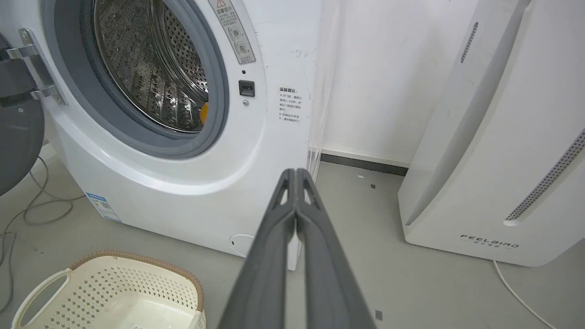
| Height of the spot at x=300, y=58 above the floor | 53.8 centimetres |
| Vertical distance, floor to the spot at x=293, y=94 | 49.3 centimetres |
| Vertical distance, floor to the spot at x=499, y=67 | 51.5 centimetres |
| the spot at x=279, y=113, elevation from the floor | 46.5 centimetres |
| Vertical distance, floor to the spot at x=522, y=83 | 50.3 centimetres |
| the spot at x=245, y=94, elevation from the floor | 47.6 centimetres |
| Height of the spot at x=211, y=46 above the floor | 53.7 centimetres |
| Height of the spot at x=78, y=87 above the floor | 44.7 centimetres |
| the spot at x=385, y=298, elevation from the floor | 0.0 centimetres |
